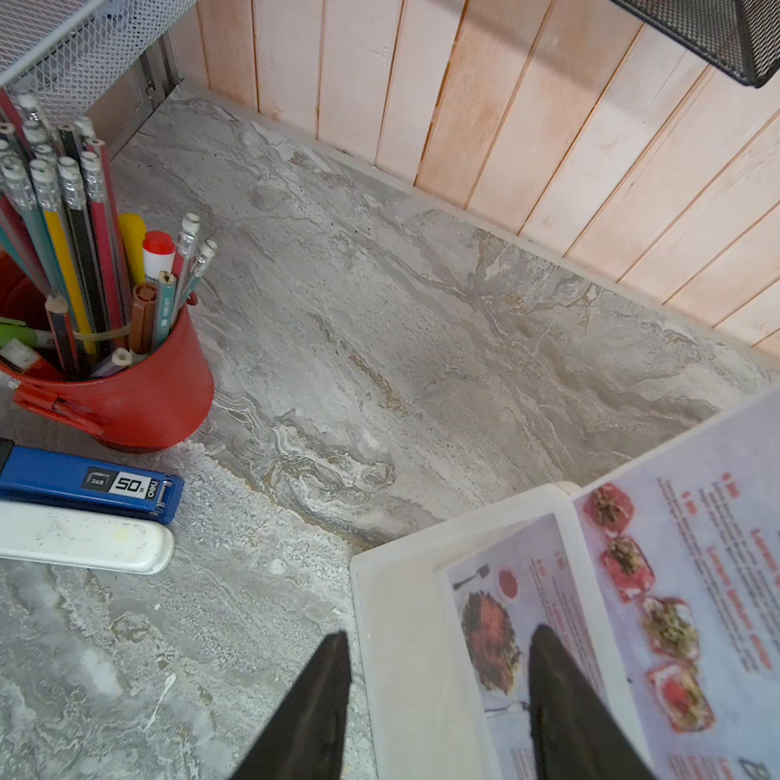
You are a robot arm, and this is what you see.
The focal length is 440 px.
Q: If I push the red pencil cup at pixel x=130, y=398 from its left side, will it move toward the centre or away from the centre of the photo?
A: Toward the centre.
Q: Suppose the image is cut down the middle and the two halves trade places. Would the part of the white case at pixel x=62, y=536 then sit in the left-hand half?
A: No.
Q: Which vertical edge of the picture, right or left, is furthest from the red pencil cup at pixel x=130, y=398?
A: Right.
